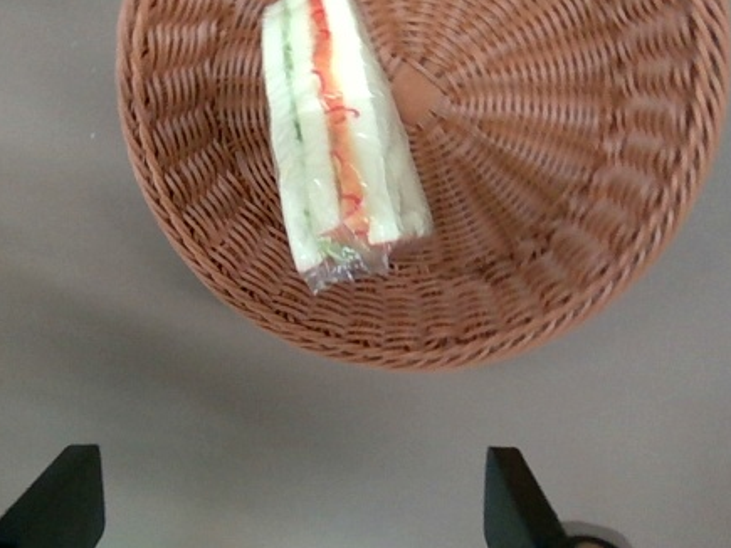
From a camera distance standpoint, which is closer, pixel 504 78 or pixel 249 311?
pixel 504 78

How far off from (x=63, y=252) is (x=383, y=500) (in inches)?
10.99

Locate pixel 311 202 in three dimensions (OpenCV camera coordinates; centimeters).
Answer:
(-2.3, -3.0, 27.0)

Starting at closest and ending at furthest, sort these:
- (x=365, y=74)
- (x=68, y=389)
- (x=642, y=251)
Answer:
(x=365, y=74) → (x=642, y=251) → (x=68, y=389)

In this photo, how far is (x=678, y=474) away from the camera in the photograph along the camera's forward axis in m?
0.45

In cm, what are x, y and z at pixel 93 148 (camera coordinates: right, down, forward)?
(-16.4, -7.5, 38.4)

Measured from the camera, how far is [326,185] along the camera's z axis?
26.9 cm

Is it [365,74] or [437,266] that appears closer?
[365,74]

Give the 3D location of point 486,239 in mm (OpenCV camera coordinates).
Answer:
(69, -20, 378)

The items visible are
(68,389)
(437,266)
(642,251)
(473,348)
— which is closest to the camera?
(642,251)

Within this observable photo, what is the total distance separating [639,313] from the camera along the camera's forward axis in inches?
15.96

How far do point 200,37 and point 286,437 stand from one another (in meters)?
0.27

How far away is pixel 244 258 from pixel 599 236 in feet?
0.64

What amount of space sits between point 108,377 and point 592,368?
0.32 meters

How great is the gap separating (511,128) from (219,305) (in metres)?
0.21

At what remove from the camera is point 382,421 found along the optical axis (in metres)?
0.45

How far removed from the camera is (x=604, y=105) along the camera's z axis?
1.130 feet

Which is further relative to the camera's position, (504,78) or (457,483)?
(457,483)

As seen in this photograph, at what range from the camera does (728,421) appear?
1.414 feet

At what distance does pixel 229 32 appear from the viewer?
34.3 cm

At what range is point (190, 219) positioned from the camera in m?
0.35

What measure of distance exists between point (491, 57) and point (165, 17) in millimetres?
165

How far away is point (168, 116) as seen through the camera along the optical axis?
0.34 meters
